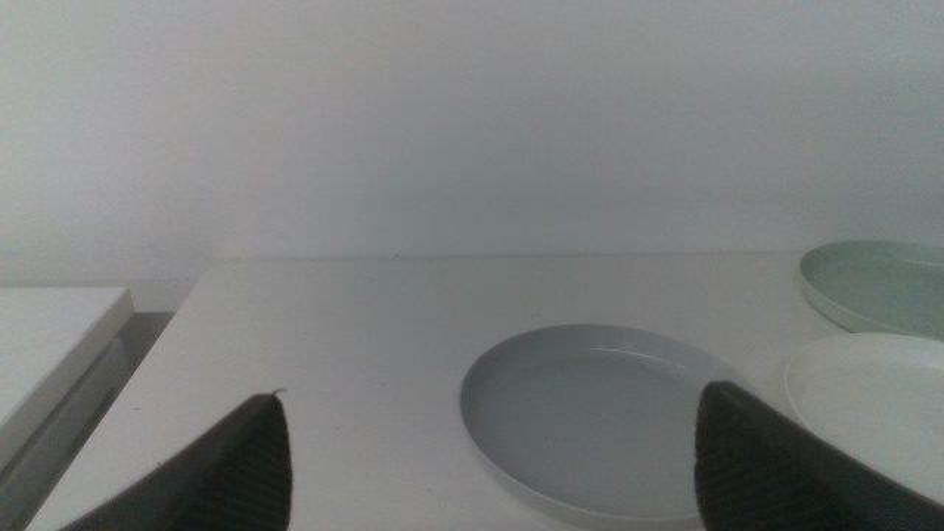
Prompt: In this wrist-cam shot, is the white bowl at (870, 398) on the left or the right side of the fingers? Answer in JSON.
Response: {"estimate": "right"}

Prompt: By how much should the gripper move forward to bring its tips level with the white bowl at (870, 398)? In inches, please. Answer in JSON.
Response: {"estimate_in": 10.4}

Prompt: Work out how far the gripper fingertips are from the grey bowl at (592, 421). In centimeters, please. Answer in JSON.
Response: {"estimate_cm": 30.1}

